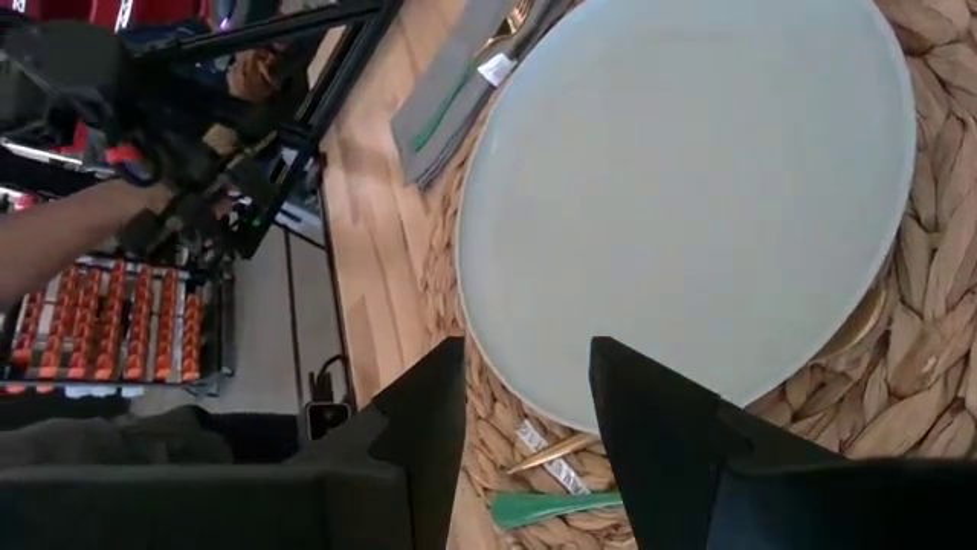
(1) Can you tell how far the green handle near x=521, y=509 is from the camera?
A) 311 millimetres
B) 461 millimetres
Solution: A
(2) For the green handle near x=521, y=509, give the up-or-down offset from the gripper's boresight in the wrist image.
A) up: 191 millimetres
B) down: 191 millimetres
Solution: B
